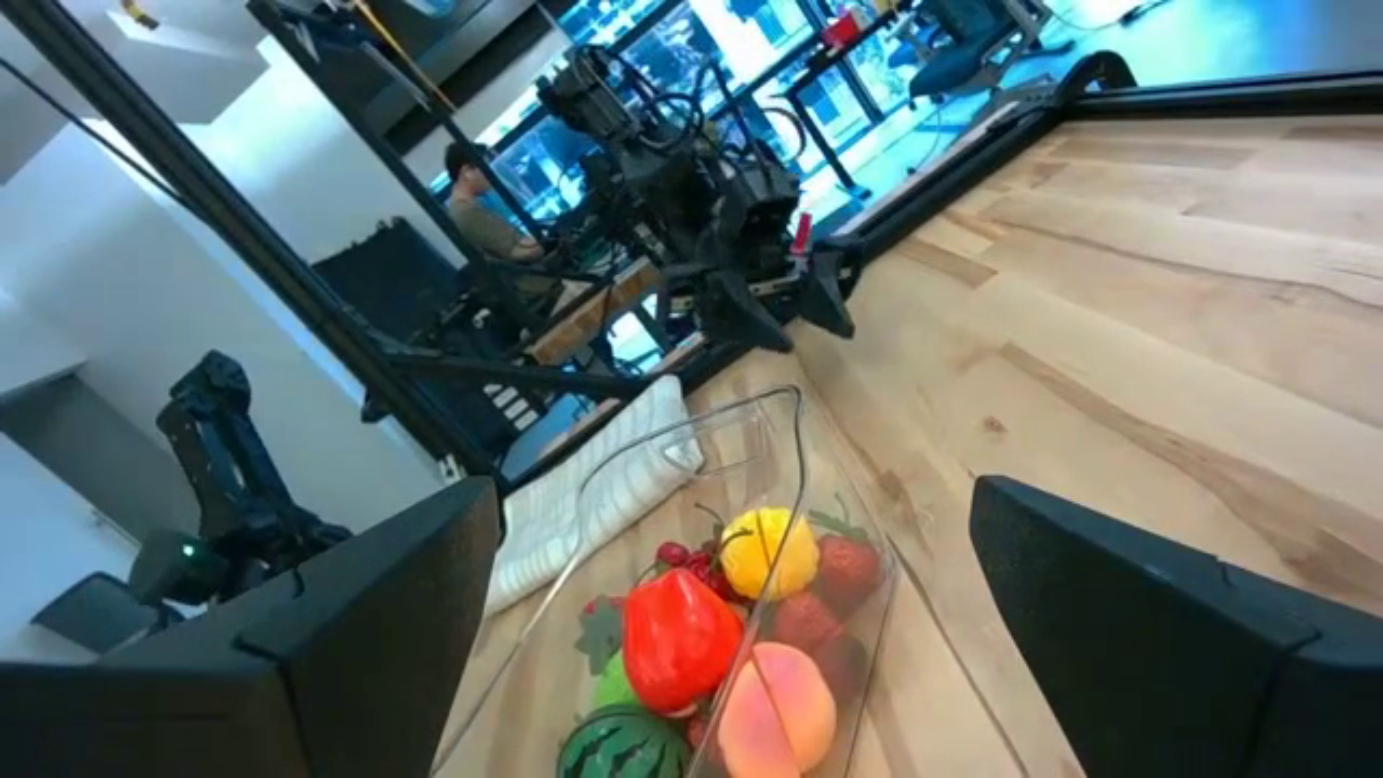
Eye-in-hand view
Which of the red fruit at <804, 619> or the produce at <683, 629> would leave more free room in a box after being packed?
the red fruit

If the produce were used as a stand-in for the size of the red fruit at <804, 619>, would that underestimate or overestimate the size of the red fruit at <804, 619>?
overestimate

